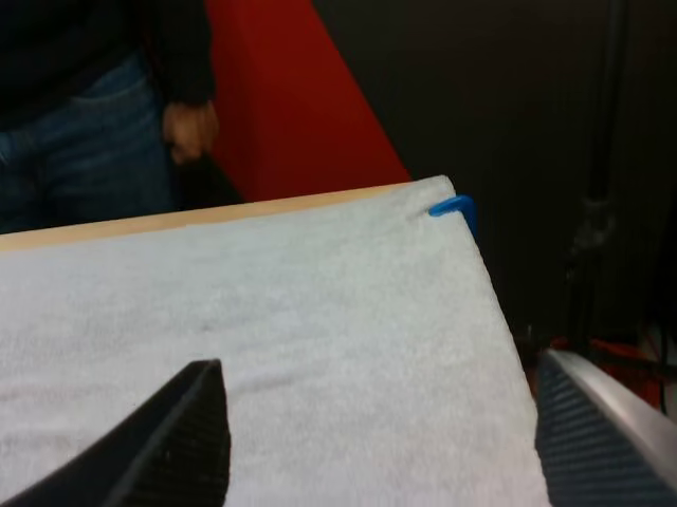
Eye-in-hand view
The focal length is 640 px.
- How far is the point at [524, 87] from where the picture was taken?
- 1088 millimetres.
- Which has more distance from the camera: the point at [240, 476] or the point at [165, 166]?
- The point at [165, 166].
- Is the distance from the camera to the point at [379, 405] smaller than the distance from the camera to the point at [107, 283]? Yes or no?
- Yes.
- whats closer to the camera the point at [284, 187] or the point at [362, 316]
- The point at [362, 316].
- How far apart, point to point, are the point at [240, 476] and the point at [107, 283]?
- 326 millimetres.
